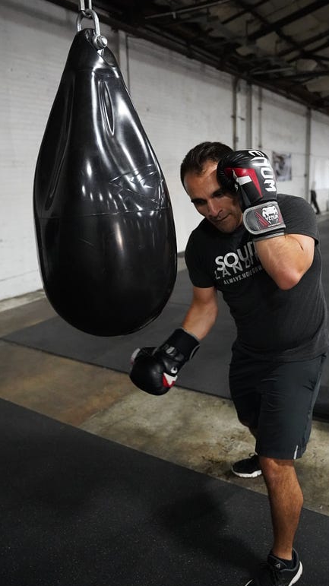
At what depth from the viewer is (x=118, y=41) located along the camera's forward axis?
230 inches

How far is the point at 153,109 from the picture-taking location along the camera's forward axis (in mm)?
6594

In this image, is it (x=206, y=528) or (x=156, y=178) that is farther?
(x=206, y=528)

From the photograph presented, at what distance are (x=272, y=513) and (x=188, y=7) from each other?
5654mm

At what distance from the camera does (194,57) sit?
7046 mm

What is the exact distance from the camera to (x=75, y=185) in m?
1.03

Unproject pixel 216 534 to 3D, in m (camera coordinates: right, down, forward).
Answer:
(0.19, 0.89, 1.63)

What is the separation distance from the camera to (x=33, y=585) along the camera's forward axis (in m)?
1.45

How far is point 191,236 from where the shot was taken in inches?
63.7

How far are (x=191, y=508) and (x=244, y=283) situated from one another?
0.96 m

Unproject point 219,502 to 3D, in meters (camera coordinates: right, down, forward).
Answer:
(0.22, 0.84, 1.79)

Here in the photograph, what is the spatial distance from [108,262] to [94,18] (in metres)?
0.58

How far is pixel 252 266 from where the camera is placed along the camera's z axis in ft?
4.66

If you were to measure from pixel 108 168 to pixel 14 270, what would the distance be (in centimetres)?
434

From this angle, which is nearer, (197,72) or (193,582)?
(193,582)

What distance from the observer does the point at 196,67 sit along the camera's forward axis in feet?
24.7

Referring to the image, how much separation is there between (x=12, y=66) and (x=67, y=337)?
9.58 ft

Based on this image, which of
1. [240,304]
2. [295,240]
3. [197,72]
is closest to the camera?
[295,240]

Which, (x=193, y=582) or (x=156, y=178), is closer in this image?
(x=156, y=178)

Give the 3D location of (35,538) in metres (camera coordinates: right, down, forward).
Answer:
(-0.48, 0.91, 1.65)

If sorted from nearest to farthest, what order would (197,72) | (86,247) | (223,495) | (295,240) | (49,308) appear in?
(86,247)
(295,240)
(223,495)
(49,308)
(197,72)

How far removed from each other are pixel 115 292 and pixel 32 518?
1.19 metres

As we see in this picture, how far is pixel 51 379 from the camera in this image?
301 cm
